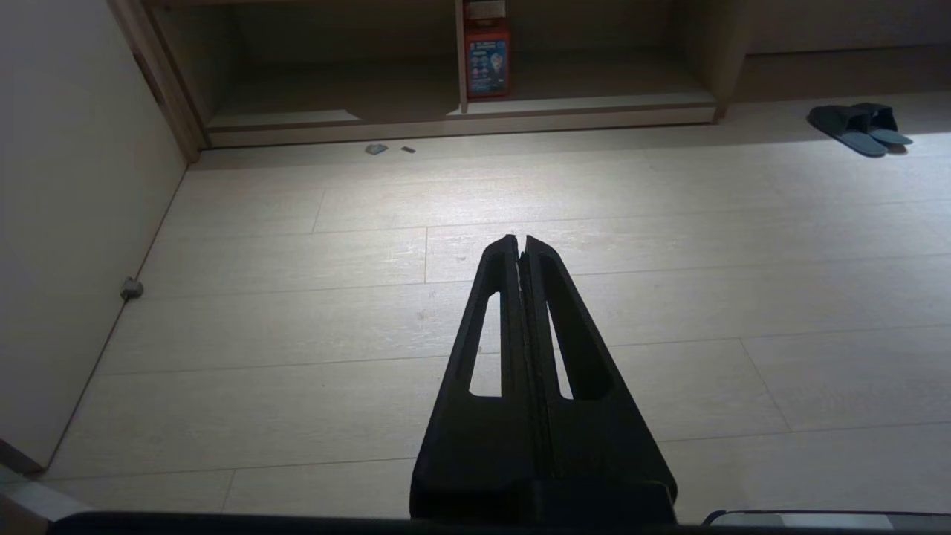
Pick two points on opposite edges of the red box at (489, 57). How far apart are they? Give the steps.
Real size ≈ 13.1 cm
Edge pixels: (466, 59), (509, 57)
Size in the image = sqrt((509 - 466)^2 + (59 - 57)^2) = 43 px
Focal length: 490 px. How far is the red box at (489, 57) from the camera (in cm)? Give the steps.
Depth = focal length * real size / size in the image = 490 * 13.1 / 43 = 149.3 cm
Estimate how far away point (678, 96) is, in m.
1.52
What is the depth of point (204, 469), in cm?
77.8
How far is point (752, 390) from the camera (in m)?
0.85
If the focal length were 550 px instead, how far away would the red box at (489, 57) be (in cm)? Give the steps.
Depth = focal length * real size / size in the image = 550 * 13.1 / 43 = 167.6 cm
